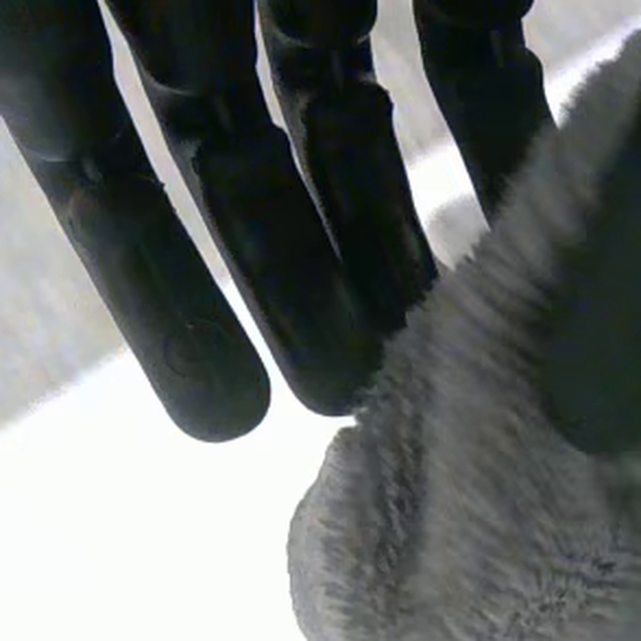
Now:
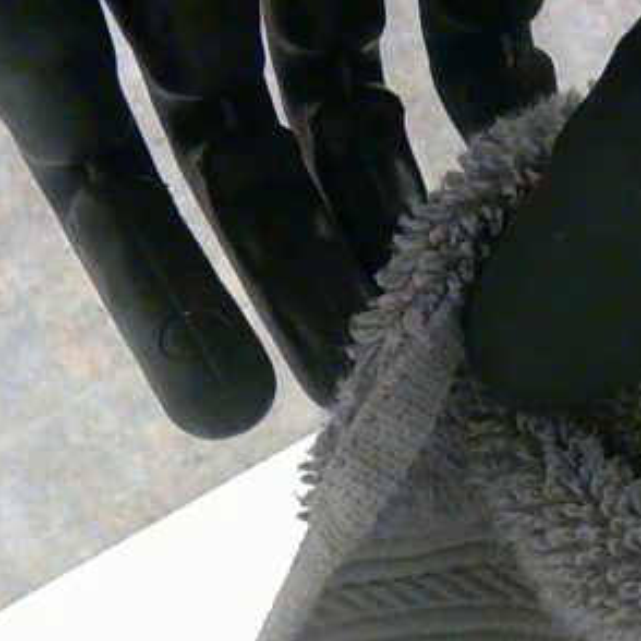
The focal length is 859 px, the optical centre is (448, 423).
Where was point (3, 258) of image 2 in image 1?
out of view
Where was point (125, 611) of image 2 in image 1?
[27, 477]
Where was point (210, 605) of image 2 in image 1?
[115, 454]
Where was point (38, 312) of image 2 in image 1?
out of view
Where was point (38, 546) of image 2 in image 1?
out of view
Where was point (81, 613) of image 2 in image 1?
out of view
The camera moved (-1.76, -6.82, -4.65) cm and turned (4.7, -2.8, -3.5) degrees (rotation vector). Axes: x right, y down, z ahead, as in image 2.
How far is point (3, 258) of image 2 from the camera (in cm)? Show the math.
Match in image 1: out of view, so can't triangulate
Estimated depth: about 63.7 cm
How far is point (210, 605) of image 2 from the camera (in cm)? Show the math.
Match in image 1: (115, 454)
Lens distortion: small
Without the rotation = (115, 454) rotated by (-4.7, 2.8, 3.5) degrees = (157, 505)
Parallax in y = 505 - 605 = -100 px
Pixels from centre = 505 - 423 = 82 px
Depth = (focal length * move down - pixels from centre * move ahead) / parallax = (859 * (-6.82) - 82 * (-4.65)) / (-100) = (-5858.38 - (-381.3)) / (-100) = -5477.08 / (-100) = 54.8 cm
